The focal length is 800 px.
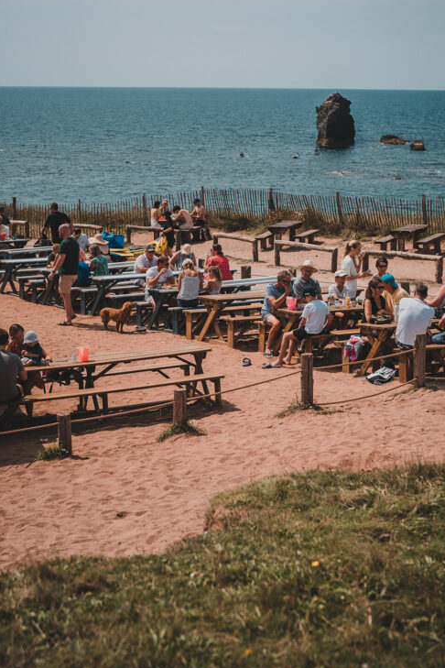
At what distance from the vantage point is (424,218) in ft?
81.1

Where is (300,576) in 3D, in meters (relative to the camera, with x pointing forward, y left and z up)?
(5.11, -0.49, -1.53)

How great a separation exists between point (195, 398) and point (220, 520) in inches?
133

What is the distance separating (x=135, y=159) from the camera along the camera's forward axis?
2961 inches

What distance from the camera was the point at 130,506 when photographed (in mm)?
7191

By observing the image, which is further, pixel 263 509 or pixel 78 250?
pixel 78 250

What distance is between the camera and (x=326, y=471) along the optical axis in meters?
7.32

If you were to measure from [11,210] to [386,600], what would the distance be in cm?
2506

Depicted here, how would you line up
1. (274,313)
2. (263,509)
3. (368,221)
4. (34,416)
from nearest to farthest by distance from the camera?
(263,509), (34,416), (274,313), (368,221)

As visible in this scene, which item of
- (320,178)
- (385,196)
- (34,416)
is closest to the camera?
(34,416)

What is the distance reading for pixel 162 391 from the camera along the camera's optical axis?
10.9 meters

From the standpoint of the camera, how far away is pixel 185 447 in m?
8.67

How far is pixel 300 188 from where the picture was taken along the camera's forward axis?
51.4 meters

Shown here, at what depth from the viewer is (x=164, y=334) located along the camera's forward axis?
13857 mm

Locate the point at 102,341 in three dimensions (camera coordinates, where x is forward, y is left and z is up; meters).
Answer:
(13.09, 1.98, -0.12)

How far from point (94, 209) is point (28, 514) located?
857 inches

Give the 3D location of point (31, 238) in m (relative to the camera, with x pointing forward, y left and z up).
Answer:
(23.81, 5.76, 2.88)

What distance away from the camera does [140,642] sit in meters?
4.50

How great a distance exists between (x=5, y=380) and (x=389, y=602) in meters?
5.63

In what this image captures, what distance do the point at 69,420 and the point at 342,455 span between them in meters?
2.89

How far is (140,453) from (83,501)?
1342 millimetres

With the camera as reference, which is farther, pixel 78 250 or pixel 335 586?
pixel 78 250
